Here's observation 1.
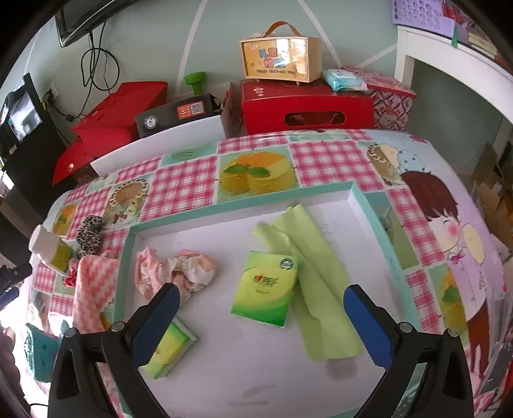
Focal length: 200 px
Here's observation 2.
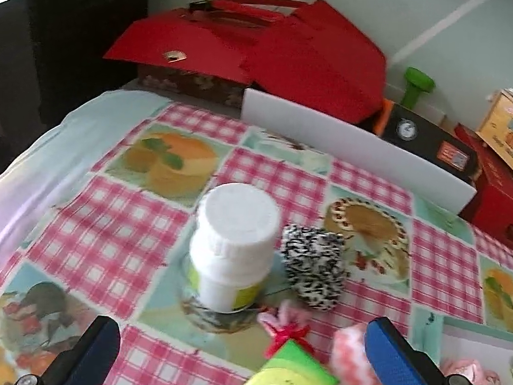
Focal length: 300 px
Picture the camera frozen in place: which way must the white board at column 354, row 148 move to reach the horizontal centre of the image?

Left.

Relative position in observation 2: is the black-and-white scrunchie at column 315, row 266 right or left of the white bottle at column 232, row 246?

Right.

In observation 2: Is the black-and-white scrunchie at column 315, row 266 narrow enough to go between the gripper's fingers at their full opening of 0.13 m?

Yes.

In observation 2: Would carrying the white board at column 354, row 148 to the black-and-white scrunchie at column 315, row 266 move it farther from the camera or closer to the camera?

Closer.

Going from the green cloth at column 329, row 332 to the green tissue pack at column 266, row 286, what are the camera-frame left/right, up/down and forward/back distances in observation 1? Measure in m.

Left: 0.054 m / up: 0.041 m / forward: 0.016 m.

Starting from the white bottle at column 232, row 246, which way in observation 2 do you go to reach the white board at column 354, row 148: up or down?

Up.

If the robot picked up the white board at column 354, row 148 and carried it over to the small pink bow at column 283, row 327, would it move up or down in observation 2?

Down.

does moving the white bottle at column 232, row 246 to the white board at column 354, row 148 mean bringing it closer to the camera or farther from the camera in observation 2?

Farther.

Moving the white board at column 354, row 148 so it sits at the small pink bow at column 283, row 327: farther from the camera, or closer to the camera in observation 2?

Closer.

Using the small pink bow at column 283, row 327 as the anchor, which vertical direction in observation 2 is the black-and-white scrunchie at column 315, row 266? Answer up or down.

Up.

